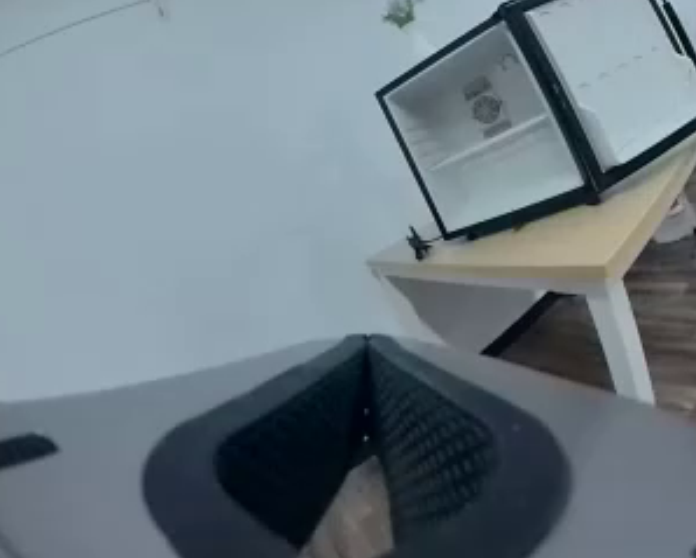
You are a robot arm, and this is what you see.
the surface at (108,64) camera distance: 1.13 meters.
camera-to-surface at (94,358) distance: 1.23 meters.
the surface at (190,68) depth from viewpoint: 1.24 meters.
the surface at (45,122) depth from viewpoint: 1.08 meters.
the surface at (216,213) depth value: 1.33 meters.
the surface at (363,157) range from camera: 1.50 meters.
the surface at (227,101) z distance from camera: 1.30 meters.
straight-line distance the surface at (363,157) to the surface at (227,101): 0.64 meters.
